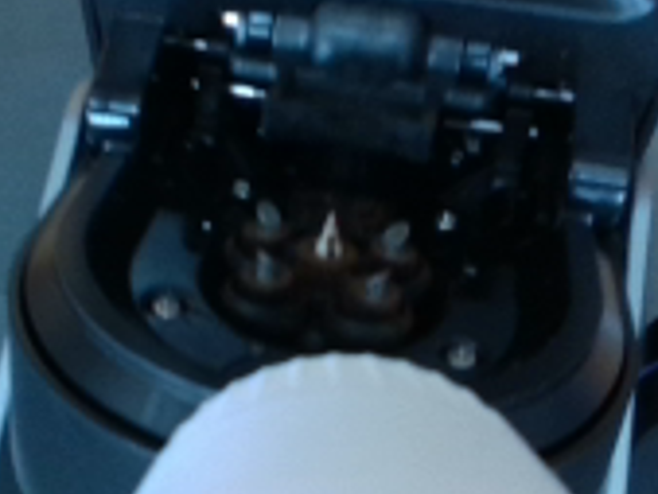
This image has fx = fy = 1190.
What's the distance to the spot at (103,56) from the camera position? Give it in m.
0.239 m.
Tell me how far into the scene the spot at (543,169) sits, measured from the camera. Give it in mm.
239 mm.
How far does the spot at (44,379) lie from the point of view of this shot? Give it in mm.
178 mm.
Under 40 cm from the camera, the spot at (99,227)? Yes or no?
Yes.
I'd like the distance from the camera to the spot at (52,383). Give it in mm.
178 mm.
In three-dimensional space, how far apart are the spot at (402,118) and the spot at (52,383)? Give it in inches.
3.2 in.
